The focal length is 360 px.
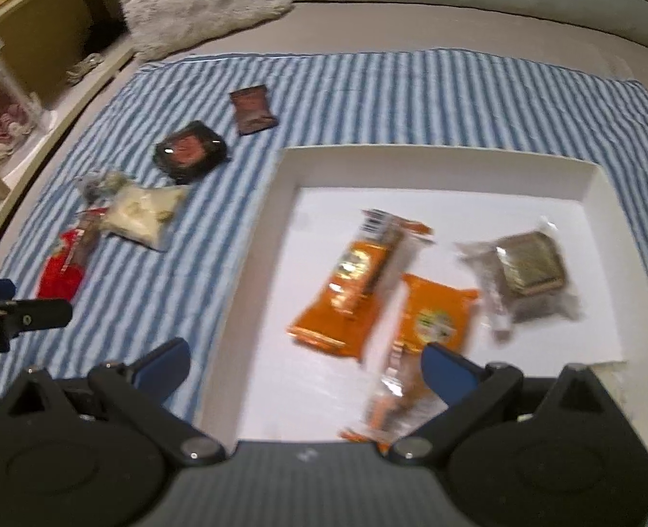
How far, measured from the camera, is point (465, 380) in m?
0.099

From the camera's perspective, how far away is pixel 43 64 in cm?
58.6

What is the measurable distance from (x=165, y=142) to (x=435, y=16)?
60.8 cm

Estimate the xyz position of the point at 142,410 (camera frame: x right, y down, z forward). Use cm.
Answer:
(-3.8, 3.1, 6.5)

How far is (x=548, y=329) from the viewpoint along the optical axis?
0.251 metres

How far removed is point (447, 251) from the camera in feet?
1.000

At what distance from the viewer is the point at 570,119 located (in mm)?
378

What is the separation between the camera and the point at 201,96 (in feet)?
1.608

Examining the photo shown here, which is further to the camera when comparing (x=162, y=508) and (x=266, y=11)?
(x=266, y=11)

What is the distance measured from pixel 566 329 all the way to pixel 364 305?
0.565 ft

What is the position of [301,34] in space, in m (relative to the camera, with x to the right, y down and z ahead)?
(-0.039, -0.442, 0.604)

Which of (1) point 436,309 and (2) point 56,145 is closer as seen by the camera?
(1) point 436,309

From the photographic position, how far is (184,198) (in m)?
0.380

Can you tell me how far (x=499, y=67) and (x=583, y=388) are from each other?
0.538m

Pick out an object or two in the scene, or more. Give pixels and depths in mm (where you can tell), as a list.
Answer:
- clear-wrapped brown cake [524,271]
- shallow white cardboard tray [254,290]: 286 mm

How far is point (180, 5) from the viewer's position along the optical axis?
0.542 metres

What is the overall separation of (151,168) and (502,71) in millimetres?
513

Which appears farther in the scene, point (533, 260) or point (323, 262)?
point (323, 262)
